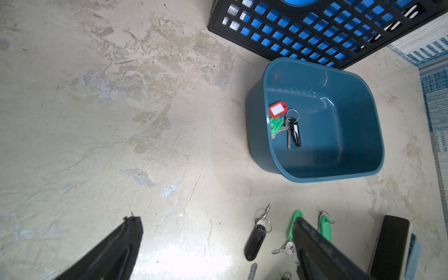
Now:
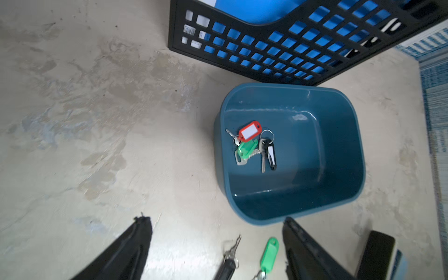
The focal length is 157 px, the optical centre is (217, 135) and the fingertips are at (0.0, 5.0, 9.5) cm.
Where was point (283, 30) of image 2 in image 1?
[319, 12]
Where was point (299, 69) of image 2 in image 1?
[323, 55]
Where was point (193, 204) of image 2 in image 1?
[228, 170]
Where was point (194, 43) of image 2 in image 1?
[233, 24]
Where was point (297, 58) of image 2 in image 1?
[323, 43]
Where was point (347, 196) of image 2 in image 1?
[368, 171]
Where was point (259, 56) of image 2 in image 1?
[289, 40]
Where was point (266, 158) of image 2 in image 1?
[291, 135]
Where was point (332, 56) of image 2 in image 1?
[356, 41]
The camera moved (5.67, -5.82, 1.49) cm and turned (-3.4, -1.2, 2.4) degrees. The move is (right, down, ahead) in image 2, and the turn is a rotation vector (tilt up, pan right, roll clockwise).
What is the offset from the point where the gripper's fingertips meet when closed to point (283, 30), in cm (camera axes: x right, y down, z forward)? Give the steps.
Match in image 1: (319, 12)
Lens distortion: small
With the camera's turn undone = (319, 12) rotated by (3.4, 1.2, -2.4) degrees = (323, -10)
Parallax in x = 323 - 283 = 40 px
Pixels from centre = 323 - 217 = 106 px
Depth = (focal length × move right - pixels from centre × move ahead) / parallax = (157 × 5.67 - 106 × 1.49) / 40 = (890.19 - 157.94) / 40 = 732.25 / 40 = 18.3 cm
Right of the camera ≈ 7.8 cm
Down from the camera ≈ -11.5 cm
Offset = (right, down, depth) - fingertips = (7.8, -11.5, 18.3) - (0.0, 5.0, 9.5) = (7.8, -16.5, 8.8) cm
Between the fingers? no
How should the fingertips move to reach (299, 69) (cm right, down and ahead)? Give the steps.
Match in image 1: (323, 55)
Lens distortion: small
With the camera's turn undone = (323, 55) rotated by (3.4, 1.2, -2.4) degrees = (328, 37)
Parallax in y = 37 - 69 = -32 px
Pixels from centre = 37 - 135 = -98 px
Depth = (focal length × move down - pixels from centre × move ahead) / parallax = (157 × (-5.82) - (-98) × 1.49) / (-32) = (-913.74 - (-146.02)) / (-32) = -767.72 / (-32) = 24.0 cm
Right of the camera ≈ 12.6 cm
Down from the camera ≈ -9.5 cm
Offset = (right, down, depth) - fingertips = (12.6, -9.5, 24.0) - (0.0, 5.0, 9.5) = (12.6, -14.5, 14.5) cm
Between the fingers? no
